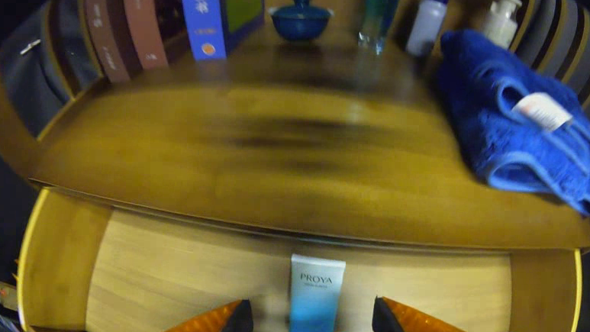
Which is at less depth: pixel column 195, row 82 or pixel column 482, row 80? -> pixel column 482, row 80
Which is at less depth: pixel column 175, row 55 or pixel column 224, row 116? -> pixel column 224, row 116
Which is at less depth: pixel column 201, row 78 or pixel column 514, row 231? -> pixel column 514, row 231
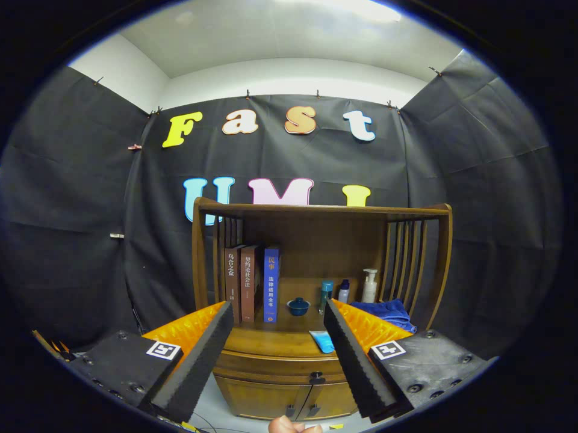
Which is at less depth: pixel column 317, row 268 or pixel column 292, row 77? -> pixel column 317, row 268
Which is at less depth: pixel column 334, row 282 or pixel column 291, row 107? -> pixel column 334, row 282
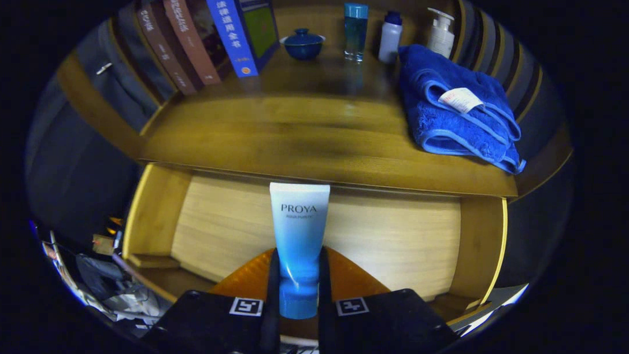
Which is at less depth: pixel column 249, row 173 or pixel column 286, row 272? -> pixel column 286, row 272
Which is at less depth: pixel column 270, row 170 or pixel column 190, row 90? -> pixel column 270, row 170
